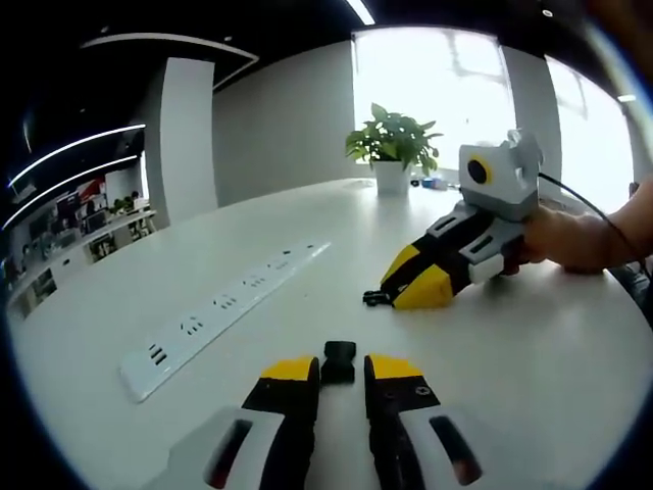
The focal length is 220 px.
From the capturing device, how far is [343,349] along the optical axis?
128mm

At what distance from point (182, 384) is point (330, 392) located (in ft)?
0.33

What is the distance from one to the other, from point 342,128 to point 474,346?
2.38m

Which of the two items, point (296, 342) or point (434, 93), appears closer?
point (296, 342)

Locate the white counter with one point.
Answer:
[531, 347]

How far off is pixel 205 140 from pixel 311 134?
1.23m

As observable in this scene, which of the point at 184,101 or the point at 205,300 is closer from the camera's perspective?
the point at 205,300

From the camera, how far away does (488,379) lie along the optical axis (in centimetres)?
9.6

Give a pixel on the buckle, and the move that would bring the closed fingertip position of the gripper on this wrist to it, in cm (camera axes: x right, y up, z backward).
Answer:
(339, 362), offset (0.4, -1.3, 0.7)

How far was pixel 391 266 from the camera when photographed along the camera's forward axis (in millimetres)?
198

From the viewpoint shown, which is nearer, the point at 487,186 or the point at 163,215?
the point at 487,186

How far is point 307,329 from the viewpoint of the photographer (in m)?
0.16

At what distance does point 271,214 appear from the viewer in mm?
519

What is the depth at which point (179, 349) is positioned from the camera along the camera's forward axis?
126mm

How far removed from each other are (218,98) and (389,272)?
370.0 centimetres

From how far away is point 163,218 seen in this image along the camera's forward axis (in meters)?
1.75

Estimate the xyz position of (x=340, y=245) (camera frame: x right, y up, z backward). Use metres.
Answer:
(0.006, 0.015, -0.311)

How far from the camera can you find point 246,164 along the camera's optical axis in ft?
8.52

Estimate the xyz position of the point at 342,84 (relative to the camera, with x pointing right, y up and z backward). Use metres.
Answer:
(0.065, 1.874, -1.802)
